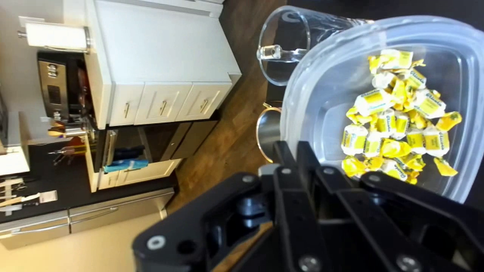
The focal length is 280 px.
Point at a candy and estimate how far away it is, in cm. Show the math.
Location: (355, 132)
Edges: (351, 155), (357, 125)
Size in the image = √((357 − 351)² + (155 − 125)²) = 31 px
Physical size ≈ 2.0 cm
Distance = focal length × physical size ÷ size in the image = 280 × 2.0 ÷ 31 = 18.1 cm
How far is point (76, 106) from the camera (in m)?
2.423
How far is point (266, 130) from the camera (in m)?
0.437
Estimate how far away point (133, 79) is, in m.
1.517
